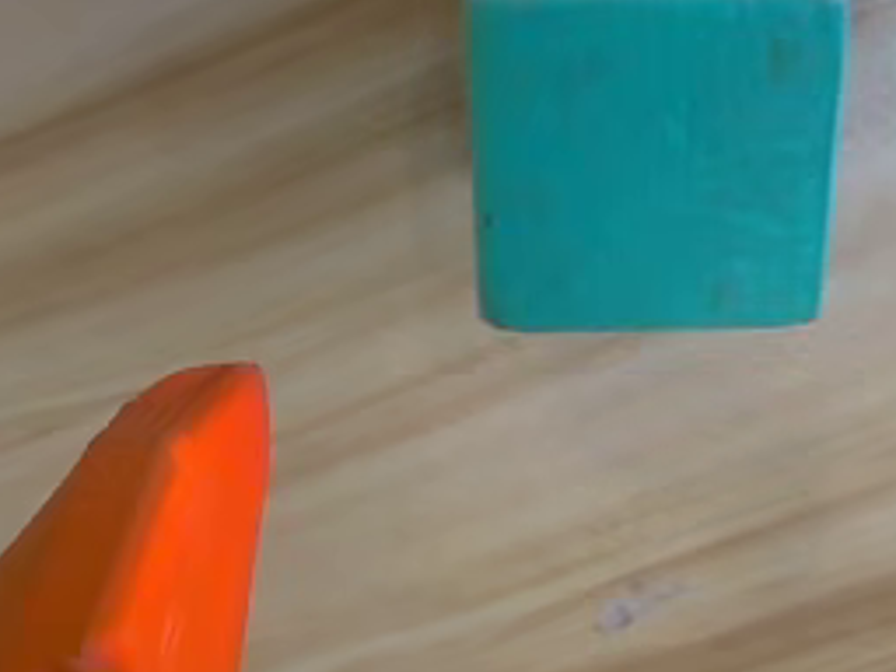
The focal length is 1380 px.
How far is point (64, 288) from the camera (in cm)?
20.2
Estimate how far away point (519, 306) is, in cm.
15.9
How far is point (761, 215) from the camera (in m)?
0.153
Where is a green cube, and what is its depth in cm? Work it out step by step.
Position in the image: (659, 40)
Opposite edges: (472, 118), (836, 111)
Size in pixels = √((836 − 472)² + (118 − 111)²) = 364 px
True size ≈ 3.9 cm
Distance = focal length × true size ÷ size in pixels = 1380 × 3.9 ÷ 364 = 14.8 cm
